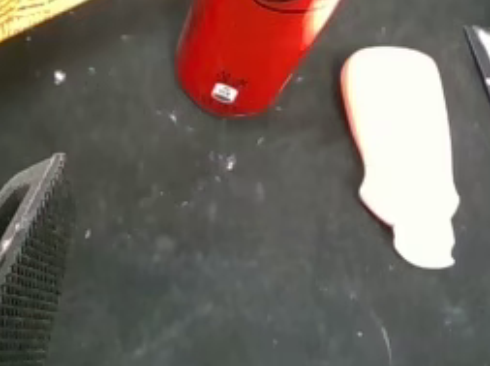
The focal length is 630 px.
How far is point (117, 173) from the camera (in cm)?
28.3
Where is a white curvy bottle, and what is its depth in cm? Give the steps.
Position in the image: (390, 76)
Edge pixels: (385, 47), (424, 268)
Size in pixels = sqrt((424 - 385)**2 + (268 - 47)**2) = 224 px
Physical size ~ 11.7 cm
Distance from the camera = focal length * physical size / size in pixels = 630 * 11.7 / 224 = 32.9 cm
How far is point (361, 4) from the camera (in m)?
0.370
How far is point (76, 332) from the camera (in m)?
0.252
